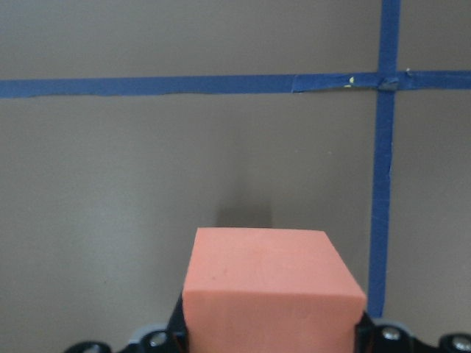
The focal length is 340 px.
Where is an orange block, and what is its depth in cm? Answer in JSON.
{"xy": [267, 290], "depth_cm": 12.1}
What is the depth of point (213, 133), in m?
0.187
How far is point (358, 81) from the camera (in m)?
0.182
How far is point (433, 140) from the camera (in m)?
0.184
